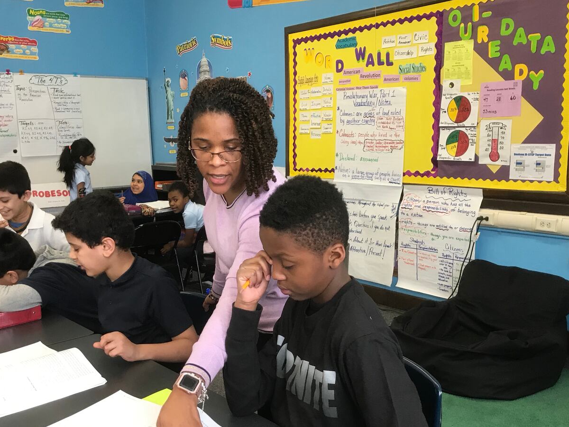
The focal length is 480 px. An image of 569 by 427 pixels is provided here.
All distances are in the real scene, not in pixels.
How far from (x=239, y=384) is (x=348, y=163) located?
2.83 meters

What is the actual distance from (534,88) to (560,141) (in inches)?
13.0

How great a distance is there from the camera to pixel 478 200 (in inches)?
119

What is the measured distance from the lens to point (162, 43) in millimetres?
5718

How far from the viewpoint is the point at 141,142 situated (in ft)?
19.7

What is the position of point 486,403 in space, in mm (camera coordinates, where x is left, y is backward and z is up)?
(-999, -2416, -942)

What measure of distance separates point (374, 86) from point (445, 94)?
0.55m

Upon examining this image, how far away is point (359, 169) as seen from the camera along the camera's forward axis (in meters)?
3.62

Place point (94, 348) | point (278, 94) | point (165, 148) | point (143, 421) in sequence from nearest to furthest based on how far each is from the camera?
point (143, 421) < point (94, 348) < point (278, 94) < point (165, 148)

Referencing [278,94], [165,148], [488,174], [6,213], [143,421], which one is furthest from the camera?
[165,148]

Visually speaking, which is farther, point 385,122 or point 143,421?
point 385,122

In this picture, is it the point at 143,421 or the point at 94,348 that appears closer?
the point at 143,421

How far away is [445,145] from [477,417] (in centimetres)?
163

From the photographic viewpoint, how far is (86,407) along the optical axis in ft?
3.51

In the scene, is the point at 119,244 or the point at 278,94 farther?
the point at 278,94

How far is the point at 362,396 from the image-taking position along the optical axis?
2.93 ft

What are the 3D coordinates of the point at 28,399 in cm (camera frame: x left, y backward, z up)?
(59, -110, -43)

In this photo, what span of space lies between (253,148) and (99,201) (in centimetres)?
66

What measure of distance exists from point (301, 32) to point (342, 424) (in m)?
3.53

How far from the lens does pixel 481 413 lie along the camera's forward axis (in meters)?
2.33

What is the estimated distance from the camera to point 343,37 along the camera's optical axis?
3.61 m

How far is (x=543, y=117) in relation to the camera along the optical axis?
2729 millimetres

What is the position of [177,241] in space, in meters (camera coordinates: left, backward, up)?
(0.88, -3.93, -0.23)
